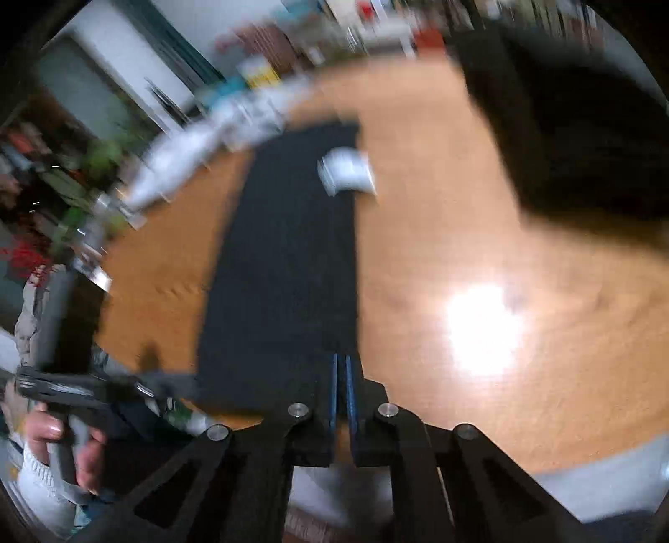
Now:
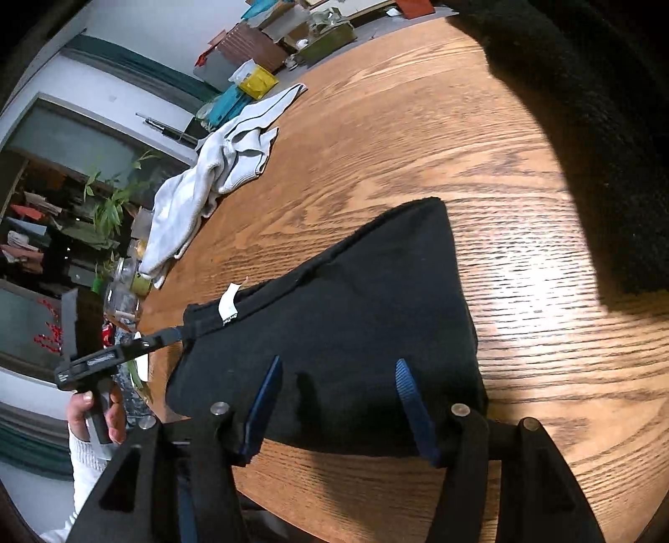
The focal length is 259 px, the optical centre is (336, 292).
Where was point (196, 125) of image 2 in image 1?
[190, 102]
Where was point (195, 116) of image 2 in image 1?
[192, 93]
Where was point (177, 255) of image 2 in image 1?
[168, 199]
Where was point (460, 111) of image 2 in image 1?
[433, 118]
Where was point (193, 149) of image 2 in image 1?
[183, 128]
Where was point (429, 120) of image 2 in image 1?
[410, 120]
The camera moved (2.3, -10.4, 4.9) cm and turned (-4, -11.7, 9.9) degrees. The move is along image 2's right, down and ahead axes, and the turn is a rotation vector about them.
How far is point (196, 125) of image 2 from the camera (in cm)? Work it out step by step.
Match in image 1: (190, 102)
Lens distortion: too large to triangulate
Depth ~ 194.2 cm
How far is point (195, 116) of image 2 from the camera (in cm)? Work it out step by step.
Match in image 1: (192, 93)
Lens distortion: too large to triangulate
Depth ~ 193.5 cm
